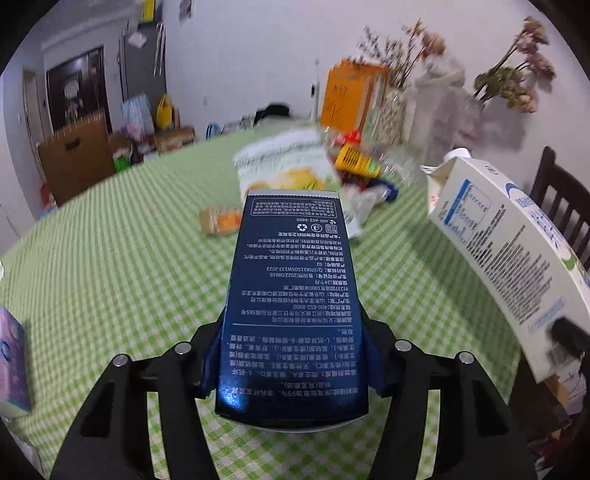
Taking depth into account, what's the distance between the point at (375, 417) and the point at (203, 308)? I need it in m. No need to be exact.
0.18 m
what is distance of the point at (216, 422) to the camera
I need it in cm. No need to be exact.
12 cm
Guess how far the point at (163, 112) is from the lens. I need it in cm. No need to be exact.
194 cm
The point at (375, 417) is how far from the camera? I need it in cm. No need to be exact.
13 cm
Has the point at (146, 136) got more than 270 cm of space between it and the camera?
no
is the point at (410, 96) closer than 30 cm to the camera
no
